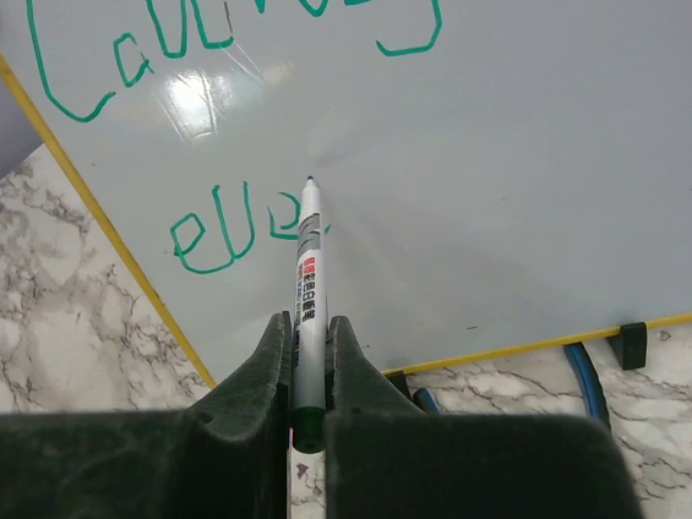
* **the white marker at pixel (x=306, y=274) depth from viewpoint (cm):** 15.7
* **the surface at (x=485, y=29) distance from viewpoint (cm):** 19.5
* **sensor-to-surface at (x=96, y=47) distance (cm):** 19.7
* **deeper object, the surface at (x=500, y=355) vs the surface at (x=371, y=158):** surface at (x=500, y=355)
